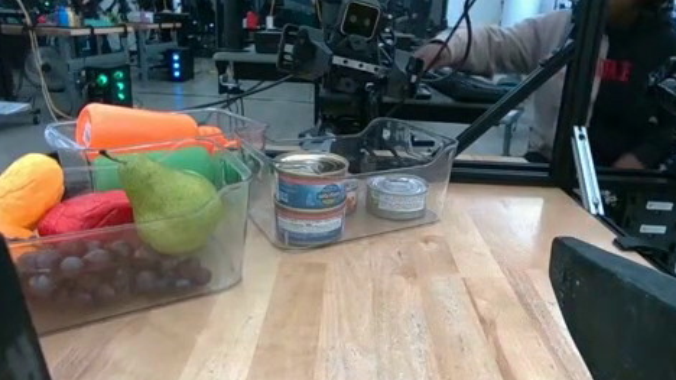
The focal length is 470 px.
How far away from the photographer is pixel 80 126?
0.583m

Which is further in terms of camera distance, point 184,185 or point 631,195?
point 631,195

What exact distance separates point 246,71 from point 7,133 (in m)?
3.368

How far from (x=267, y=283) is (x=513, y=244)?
29.3 centimetres

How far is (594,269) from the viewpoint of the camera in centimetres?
8.7

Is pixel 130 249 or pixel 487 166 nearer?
pixel 130 249

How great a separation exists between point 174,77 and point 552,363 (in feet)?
16.814

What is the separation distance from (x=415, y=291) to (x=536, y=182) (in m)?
0.414

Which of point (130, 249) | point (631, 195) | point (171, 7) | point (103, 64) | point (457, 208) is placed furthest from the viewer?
point (171, 7)

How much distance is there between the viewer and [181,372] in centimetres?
6.7

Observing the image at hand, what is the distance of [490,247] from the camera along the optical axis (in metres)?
0.544

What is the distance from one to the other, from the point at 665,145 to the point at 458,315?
70.4 centimetres

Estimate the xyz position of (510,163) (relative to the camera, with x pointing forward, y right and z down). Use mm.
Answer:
(800, 303, -46)

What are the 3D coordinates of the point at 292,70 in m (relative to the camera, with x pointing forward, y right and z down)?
(0.555, -0.053, -0.142)

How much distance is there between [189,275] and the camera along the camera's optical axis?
42.8 cm

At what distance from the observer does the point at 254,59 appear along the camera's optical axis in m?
1.159

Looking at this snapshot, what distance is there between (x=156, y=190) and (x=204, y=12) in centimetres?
495.9

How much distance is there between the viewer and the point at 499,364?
357 mm

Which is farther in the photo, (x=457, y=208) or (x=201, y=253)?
(x=457, y=208)

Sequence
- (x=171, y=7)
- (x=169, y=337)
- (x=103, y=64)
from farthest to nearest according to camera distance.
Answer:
(x=171, y=7) > (x=103, y=64) > (x=169, y=337)

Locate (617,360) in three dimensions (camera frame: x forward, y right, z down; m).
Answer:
(0.081, 0.050, 0.031)

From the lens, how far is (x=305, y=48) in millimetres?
543

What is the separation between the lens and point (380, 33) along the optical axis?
597 millimetres
